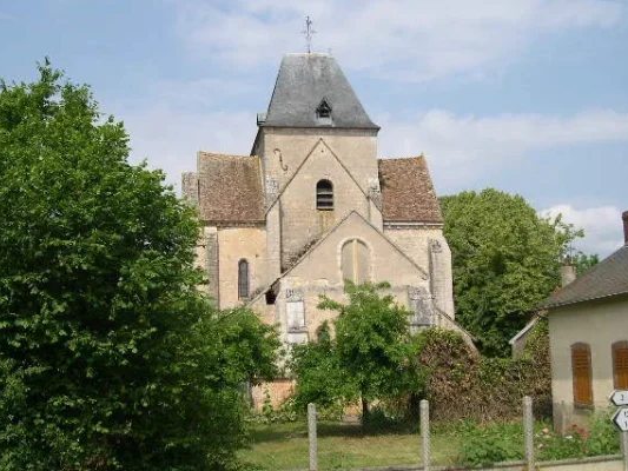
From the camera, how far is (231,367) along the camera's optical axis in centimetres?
1991

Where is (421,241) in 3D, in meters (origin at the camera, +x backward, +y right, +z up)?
(-36.69, 4.84, -0.29)

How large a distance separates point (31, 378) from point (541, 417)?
50.5 ft

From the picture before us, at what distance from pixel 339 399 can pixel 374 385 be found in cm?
111

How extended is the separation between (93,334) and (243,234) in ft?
82.9

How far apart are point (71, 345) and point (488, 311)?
31.4 m

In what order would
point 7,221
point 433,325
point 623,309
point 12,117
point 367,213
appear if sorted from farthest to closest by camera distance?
1. point 367,213
2. point 433,325
3. point 623,309
4. point 12,117
5. point 7,221

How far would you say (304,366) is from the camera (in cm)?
2025

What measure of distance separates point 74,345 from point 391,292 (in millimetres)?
20457

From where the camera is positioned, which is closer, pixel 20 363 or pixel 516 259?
pixel 20 363

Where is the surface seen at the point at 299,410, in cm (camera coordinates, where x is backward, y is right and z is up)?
(-2012, -35, -434)

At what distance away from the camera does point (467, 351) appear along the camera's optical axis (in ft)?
73.6

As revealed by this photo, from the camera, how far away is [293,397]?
20138mm

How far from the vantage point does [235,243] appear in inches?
1394

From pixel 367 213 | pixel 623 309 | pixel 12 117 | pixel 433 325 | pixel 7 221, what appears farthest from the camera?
pixel 367 213

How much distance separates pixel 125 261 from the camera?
34.1 feet

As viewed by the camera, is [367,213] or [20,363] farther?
[367,213]

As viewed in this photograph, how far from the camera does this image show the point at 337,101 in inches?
1485

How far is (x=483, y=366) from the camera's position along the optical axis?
21811 mm

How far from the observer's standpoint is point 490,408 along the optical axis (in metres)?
21.3

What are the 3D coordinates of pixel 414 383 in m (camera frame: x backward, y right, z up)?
(-19.99, 2.46, -3.64)

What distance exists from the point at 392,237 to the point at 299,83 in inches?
332

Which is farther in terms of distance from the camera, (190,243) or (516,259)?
(516,259)
